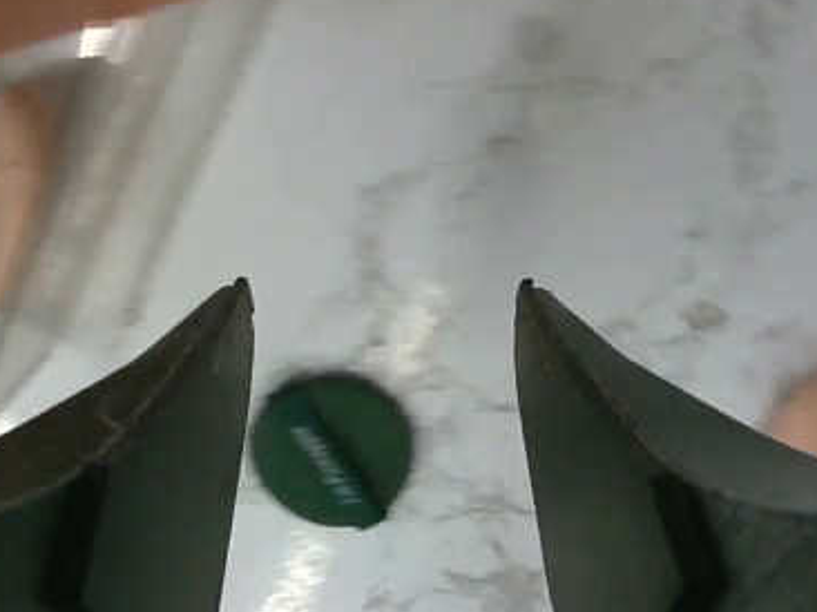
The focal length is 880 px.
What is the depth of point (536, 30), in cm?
23.4
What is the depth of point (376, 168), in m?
0.248
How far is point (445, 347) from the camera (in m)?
0.262
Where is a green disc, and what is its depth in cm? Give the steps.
Pixel: (331, 441)
Edges: (260, 411), (406, 484)
Apparent size = √((406 - 260)² + (484 - 411)²) = 163 px
True size ≈ 5.1 cm
Distance from the camera = focal length × true size / apparent size = 880 × 5.1 / 163 = 27.5 cm
